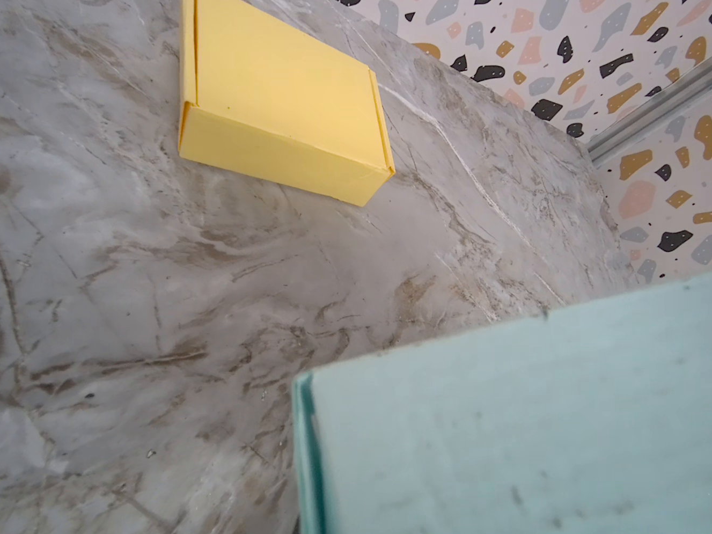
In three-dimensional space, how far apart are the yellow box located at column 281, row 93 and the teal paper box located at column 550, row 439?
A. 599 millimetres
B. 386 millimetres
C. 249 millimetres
C
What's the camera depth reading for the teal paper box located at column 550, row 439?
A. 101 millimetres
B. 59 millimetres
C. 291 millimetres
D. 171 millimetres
B
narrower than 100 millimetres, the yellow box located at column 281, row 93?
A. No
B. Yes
A
